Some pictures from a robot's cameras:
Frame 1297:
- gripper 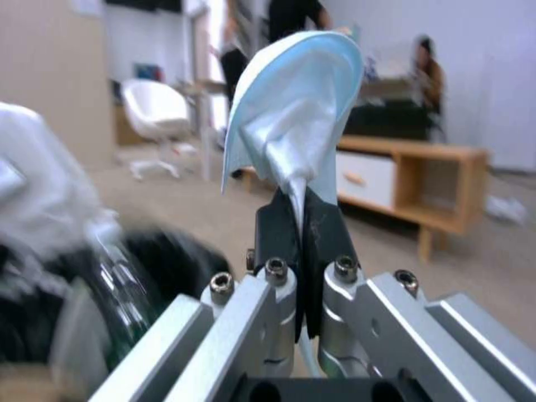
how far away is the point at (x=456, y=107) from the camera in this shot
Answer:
About 3.66 m from the camera.
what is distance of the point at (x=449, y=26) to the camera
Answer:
Maybe 3.58 m.
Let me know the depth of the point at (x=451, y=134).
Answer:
Roughly 3.74 m.
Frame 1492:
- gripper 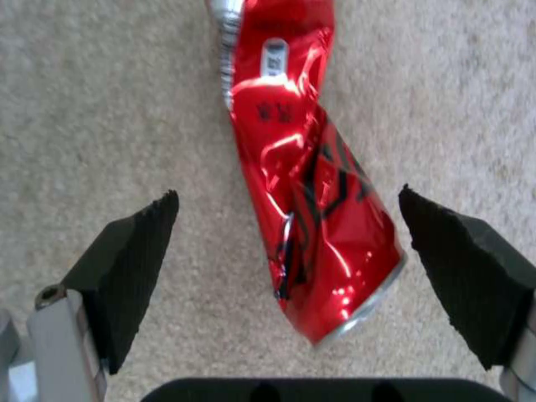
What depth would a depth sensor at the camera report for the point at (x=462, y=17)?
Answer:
Roughly 0.18 m from the viewpoint.
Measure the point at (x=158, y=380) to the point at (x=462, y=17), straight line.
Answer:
They're about 0.25 m apart.
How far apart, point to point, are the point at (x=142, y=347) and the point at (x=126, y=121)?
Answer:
It comes to 0.08 m.
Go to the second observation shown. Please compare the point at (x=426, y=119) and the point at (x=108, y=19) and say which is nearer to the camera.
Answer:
The point at (x=108, y=19) is nearer.
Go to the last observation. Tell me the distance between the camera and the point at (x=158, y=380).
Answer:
0.13 m from the camera.
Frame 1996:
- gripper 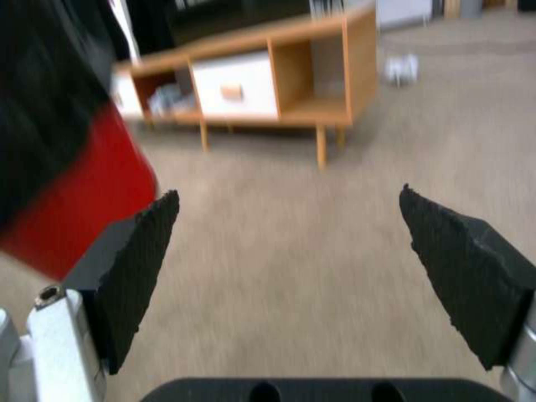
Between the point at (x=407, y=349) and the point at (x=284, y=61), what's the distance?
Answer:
roughly 0.85 m
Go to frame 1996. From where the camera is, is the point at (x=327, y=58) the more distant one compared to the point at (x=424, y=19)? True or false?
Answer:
False.
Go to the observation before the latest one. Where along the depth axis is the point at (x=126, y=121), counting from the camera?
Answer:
Somewhere near 0.12 m.
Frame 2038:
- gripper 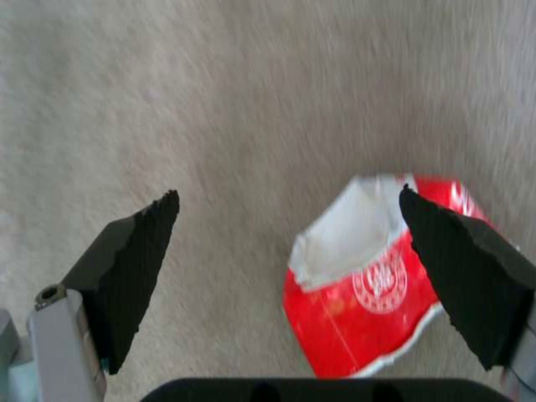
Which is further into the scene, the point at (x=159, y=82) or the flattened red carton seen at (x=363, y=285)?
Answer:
Farther: the point at (x=159, y=82)
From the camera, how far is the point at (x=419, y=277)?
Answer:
Depth: 0.20 m.
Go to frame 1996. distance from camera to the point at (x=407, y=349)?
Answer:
0.52 m or so.
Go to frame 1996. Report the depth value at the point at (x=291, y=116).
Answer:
It's about 1.07 m away.
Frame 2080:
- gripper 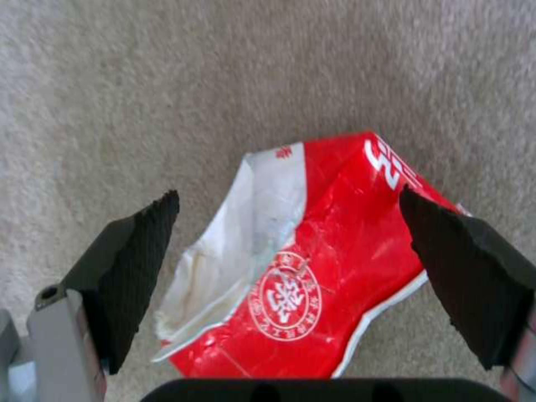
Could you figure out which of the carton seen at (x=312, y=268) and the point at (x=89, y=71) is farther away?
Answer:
I'd go with the point at (x=89, y=71).
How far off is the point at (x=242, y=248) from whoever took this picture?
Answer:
Estimated at 0.14 m.
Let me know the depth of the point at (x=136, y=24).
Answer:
The point at (x=136, y=24) sits about 0.17 m away.
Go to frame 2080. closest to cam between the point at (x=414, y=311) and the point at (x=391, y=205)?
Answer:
The closer one is the point at (x=391, y=205).
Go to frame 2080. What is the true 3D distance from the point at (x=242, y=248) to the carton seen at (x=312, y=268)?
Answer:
Around 0.04 m.
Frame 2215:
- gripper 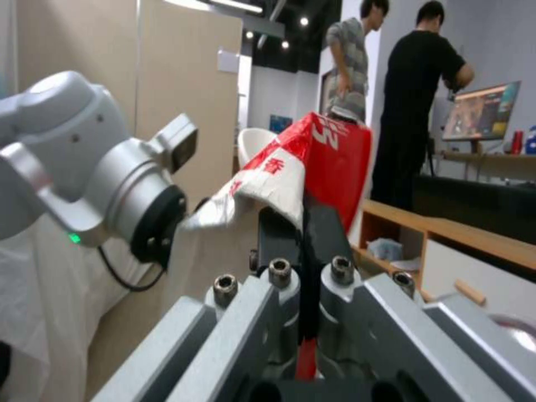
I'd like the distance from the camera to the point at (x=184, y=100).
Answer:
The point at (x=184, y=100) sits about 3.57 m away.
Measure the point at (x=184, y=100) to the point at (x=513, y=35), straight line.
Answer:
I'd say 4.46 m.
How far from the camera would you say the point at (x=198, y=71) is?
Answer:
Depth: 3.62 m.
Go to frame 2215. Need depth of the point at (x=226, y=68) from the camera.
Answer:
3.74 m or so.
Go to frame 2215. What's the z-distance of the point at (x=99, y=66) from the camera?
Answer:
Close to 3.25 m.
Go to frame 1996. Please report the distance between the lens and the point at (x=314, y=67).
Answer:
I'd say 1.22 m.
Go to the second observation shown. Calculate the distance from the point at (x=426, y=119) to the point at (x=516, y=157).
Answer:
They're about 0.08 m apart.
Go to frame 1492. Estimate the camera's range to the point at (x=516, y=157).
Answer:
The depth is 0.19 m.
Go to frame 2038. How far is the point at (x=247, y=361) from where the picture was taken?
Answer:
I'd say 0.29 m.
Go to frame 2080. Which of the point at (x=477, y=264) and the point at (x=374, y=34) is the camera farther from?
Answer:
The point at (x=374, y=34) is more distant.
